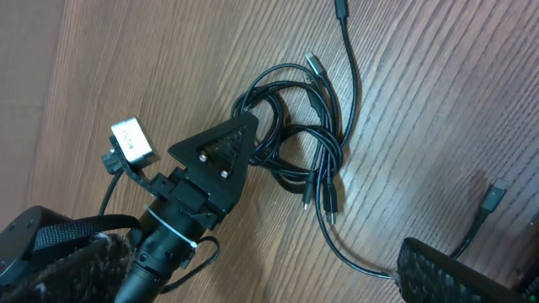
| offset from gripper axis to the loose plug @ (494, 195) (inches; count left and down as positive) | [-7, 2] |
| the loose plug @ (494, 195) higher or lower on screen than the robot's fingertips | higher |
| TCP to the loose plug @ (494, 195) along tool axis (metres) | 0.12 |
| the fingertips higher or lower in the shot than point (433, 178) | lower |
